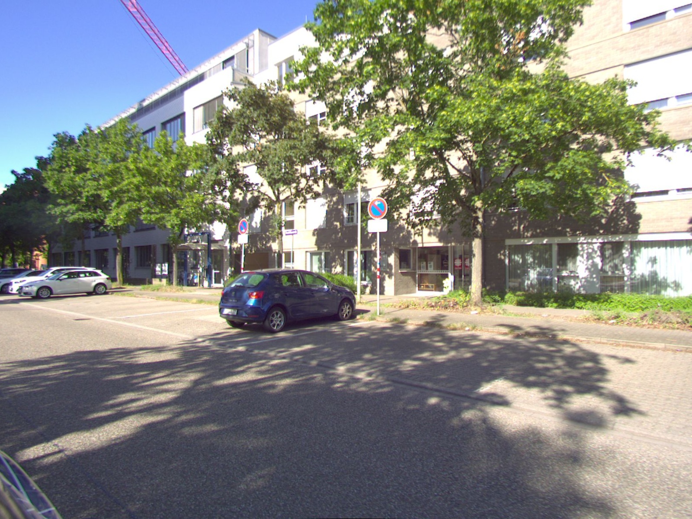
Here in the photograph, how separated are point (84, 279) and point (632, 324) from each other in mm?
26710

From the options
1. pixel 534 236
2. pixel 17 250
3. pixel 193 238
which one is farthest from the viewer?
pixel 17 250

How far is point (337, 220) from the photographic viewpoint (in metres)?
23.9

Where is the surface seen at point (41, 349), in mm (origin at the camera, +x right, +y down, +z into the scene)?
(-5654, 1629, 8141)

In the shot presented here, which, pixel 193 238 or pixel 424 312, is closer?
pixel 424 312

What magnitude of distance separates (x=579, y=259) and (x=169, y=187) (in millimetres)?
19197

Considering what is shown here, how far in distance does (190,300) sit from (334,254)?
7977 millimetres

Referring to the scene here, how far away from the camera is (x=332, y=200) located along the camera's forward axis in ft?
79.1

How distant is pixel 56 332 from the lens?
10.7 meters

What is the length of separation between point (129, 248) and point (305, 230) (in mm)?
25616

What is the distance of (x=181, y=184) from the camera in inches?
897

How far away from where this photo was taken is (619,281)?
1515cm

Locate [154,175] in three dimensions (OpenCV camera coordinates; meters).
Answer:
(-9.78, -4.15, 22.23)

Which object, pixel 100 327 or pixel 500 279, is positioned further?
pixel 500 279

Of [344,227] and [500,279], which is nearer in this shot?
[500,279]

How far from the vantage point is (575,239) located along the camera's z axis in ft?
51.5

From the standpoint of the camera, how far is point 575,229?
15.6 metres

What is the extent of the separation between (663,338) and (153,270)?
39.4 metres

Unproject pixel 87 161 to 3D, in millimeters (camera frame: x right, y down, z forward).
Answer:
(-16918, -6201, 28571)

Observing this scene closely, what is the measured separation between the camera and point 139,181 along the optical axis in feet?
70.6

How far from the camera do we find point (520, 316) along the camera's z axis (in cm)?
1108

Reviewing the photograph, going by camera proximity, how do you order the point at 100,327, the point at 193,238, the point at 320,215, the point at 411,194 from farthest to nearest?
the point at 193,238, the point at 320,215, the point at 411,194, the point at 100,327

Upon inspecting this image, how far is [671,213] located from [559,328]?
7.96 meters
